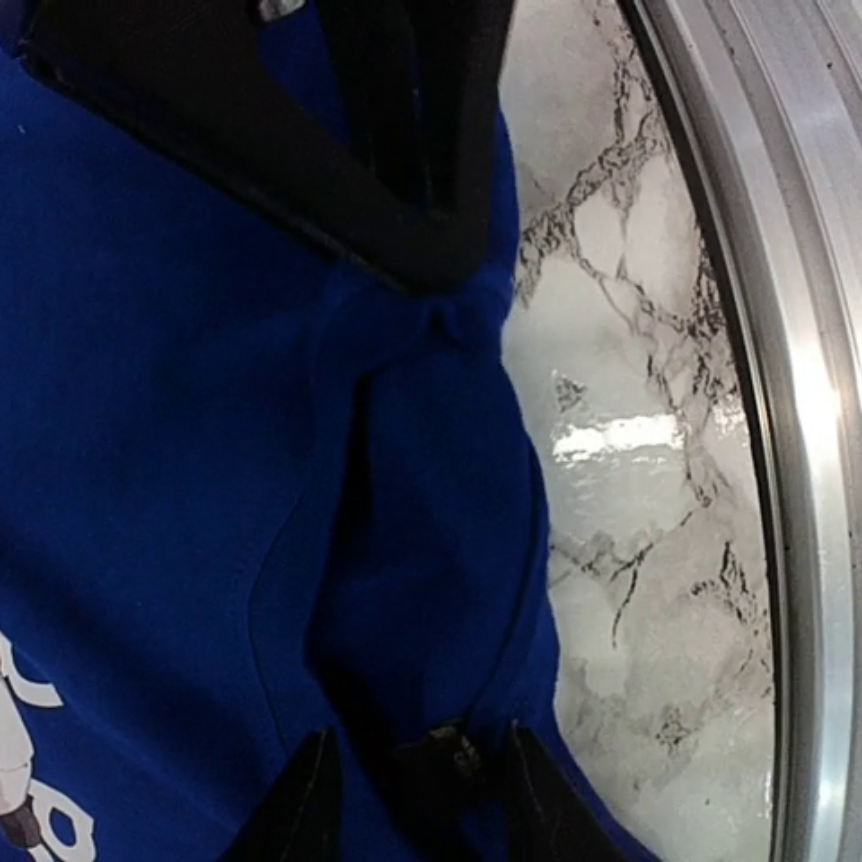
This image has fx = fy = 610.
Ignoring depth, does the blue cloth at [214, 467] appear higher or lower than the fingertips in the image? higher
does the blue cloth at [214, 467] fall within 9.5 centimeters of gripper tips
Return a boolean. true
